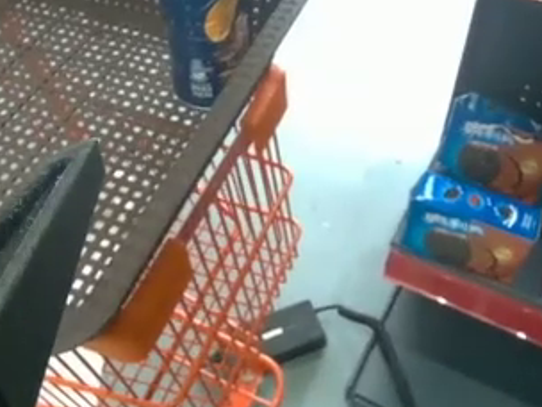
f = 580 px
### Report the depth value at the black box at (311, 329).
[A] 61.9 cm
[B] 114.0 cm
[B]

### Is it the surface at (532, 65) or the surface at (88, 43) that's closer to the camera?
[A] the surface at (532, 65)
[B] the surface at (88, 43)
[B]

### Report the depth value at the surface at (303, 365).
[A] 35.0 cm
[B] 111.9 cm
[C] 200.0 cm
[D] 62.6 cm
[B]

